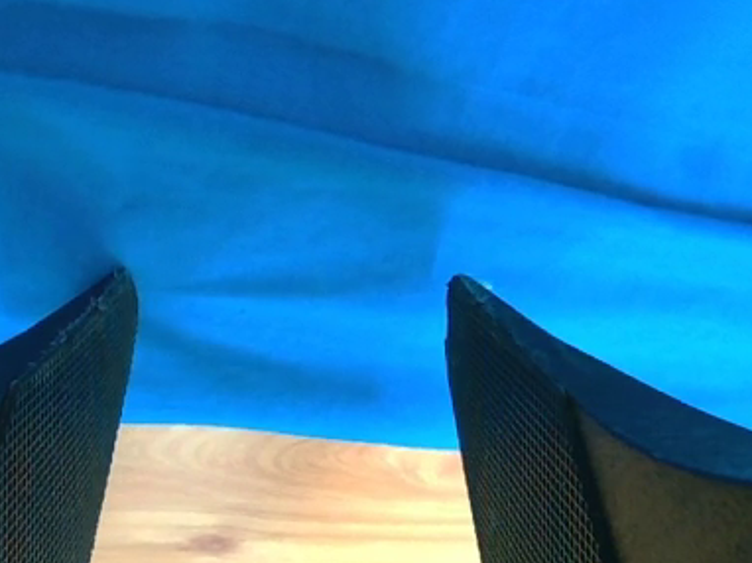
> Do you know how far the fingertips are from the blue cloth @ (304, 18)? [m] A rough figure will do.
0.06
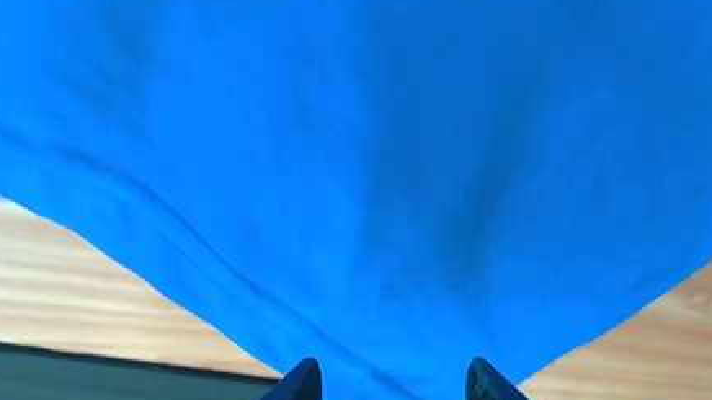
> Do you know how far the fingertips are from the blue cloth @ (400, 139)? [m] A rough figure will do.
0.05
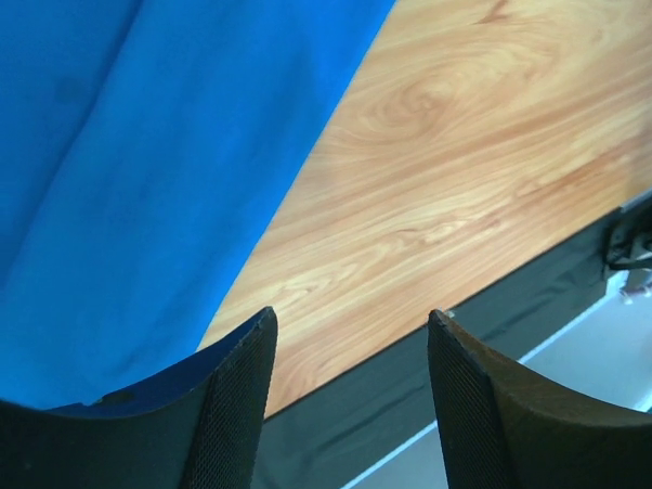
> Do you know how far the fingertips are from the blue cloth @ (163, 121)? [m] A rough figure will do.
0.11
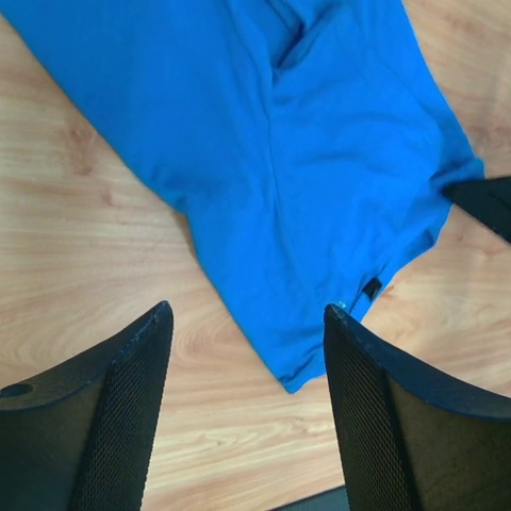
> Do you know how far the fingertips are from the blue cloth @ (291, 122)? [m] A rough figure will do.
0.17
